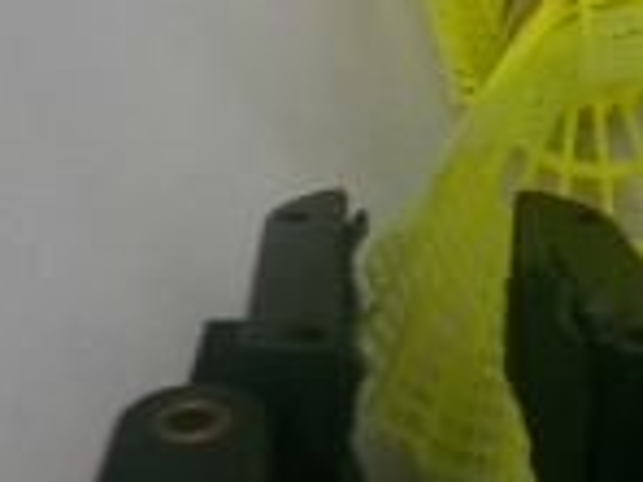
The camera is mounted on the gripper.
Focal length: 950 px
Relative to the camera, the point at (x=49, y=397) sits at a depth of 12 cm.
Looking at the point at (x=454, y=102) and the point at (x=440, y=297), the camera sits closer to the point at (x=440, y=297).
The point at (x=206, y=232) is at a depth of 13 cm.
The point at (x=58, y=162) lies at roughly 13 cm from the camera.
